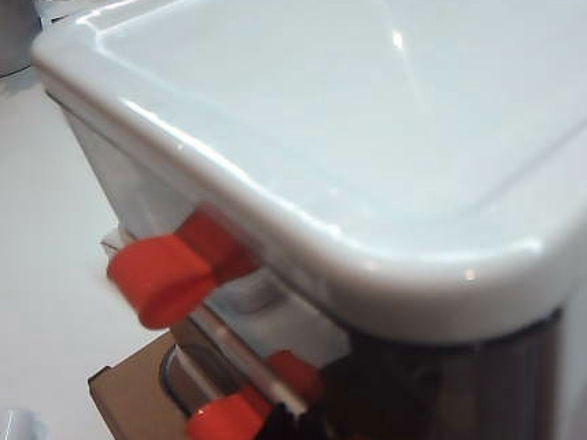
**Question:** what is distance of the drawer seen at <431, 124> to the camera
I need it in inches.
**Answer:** About 3.3 in.

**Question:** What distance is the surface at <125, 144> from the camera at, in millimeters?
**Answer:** Maybe 107 mm.

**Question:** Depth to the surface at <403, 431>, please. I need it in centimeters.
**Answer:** 8.8 cm.

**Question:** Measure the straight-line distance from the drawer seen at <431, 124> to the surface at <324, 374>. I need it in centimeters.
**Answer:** That's roughly 4.2 cm.

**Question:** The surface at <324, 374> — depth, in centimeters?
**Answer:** Looks like 9.7 cm.

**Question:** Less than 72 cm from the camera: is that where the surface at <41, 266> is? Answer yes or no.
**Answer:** yes

